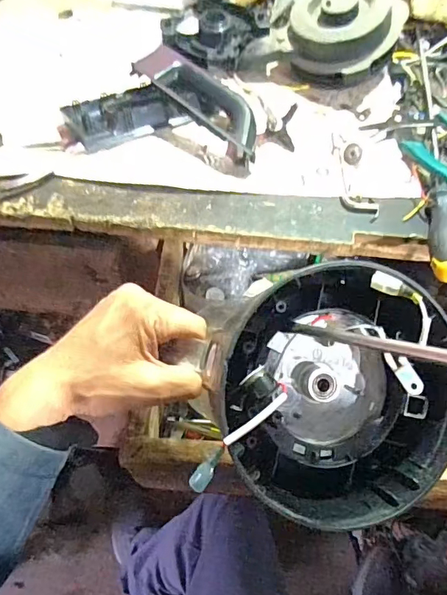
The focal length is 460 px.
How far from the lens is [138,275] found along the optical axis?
1.689 ft

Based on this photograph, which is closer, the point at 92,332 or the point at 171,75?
the point at 92,332

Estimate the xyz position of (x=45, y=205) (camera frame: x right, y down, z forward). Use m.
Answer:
(-0.158, -0.082, 0.414)

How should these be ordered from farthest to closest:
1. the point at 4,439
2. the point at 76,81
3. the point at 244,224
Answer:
the point at 76,81 > the point at 244,224 > the point at 4,439

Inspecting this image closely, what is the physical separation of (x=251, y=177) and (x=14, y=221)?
0.219 metres

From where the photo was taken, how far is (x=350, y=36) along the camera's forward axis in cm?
48.5

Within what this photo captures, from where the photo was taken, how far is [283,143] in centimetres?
46.4

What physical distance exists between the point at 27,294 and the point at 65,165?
19.5 cm

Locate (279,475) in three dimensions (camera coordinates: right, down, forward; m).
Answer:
(0.031, 0.098, 0.249)

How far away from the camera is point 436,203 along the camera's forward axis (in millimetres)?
403

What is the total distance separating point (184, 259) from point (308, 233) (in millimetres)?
194

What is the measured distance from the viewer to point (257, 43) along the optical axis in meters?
0.517

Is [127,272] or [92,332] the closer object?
[92,332]

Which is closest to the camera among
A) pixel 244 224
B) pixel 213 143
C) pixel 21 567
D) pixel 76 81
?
pixel 244 224

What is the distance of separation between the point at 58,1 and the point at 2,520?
2.059 ft

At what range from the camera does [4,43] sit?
563 millimetres

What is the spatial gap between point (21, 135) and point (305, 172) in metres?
0.285

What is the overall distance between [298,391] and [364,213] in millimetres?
211

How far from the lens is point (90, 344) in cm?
30.1

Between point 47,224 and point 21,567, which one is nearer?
point 47,224

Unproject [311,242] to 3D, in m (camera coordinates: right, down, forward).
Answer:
(0.077, -0.048, 0.403)

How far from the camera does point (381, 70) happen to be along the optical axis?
1.673 feet

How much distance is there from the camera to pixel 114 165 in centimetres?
44.4
